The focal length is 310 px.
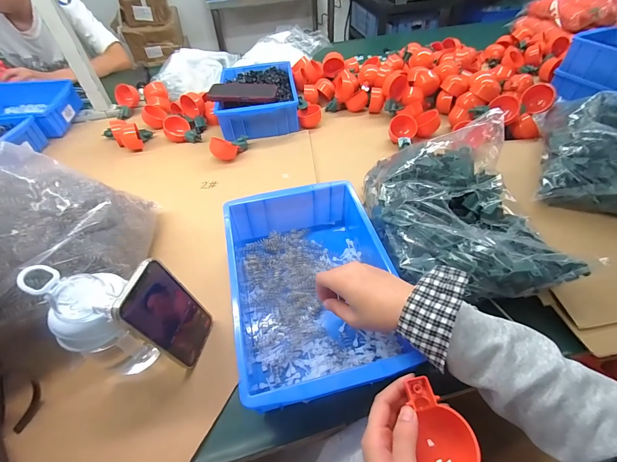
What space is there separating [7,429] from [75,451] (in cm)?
9.3

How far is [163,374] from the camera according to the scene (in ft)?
1.28

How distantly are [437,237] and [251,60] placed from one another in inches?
38.68

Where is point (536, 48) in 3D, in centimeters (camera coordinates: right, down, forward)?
(69.6, -55.8, 94.3)

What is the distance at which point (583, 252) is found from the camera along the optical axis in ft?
1.76

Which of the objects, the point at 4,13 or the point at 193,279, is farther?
the point at 4,13

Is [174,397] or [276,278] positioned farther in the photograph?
[276,278]

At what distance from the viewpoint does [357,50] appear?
229.8 centimetres

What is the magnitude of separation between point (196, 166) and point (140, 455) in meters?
0.54

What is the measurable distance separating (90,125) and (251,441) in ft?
3.18

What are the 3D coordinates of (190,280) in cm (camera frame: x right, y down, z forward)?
(-19.1, 8.0, 49.9)

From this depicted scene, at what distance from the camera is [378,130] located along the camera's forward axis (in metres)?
0.80

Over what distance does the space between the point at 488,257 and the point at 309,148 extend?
48.5 centimetres

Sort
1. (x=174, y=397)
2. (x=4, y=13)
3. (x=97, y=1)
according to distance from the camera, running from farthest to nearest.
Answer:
(x=97, y=1) > (x=4, y=13) > (x=174, y=397)

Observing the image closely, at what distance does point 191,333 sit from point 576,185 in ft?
2.09

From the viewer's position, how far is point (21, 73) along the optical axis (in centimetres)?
97.0

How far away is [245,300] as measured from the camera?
444mm

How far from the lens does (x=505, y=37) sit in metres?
1.03

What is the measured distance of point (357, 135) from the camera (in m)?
0.79

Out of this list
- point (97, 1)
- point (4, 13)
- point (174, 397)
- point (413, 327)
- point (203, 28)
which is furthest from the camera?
point (203, 28)

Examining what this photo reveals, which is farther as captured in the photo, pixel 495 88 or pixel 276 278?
pixel 495 88

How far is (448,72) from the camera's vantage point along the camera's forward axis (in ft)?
2.66

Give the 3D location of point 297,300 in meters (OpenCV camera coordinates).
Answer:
(-0.016, 0.099, 0.435)
